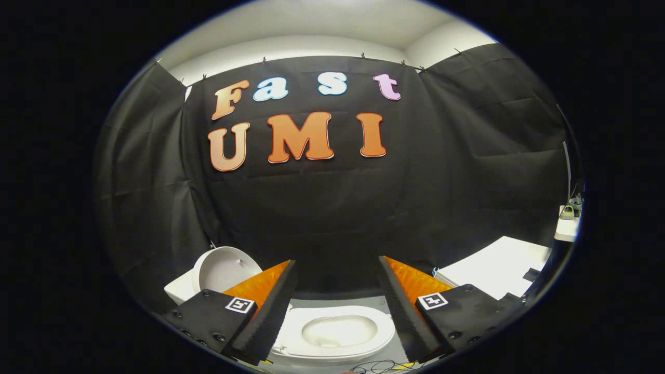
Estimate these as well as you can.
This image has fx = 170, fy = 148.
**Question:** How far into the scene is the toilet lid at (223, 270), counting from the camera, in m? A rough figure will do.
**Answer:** About 0.39 metres

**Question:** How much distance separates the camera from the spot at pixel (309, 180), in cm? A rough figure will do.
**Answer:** About 100 centimetres

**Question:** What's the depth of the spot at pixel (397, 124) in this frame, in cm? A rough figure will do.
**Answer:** About 104 centimetres

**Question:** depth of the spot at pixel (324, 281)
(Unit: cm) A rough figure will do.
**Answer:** About 112 centimetres

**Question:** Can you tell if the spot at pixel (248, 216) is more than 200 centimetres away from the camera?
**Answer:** No

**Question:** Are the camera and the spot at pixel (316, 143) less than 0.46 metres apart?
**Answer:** No

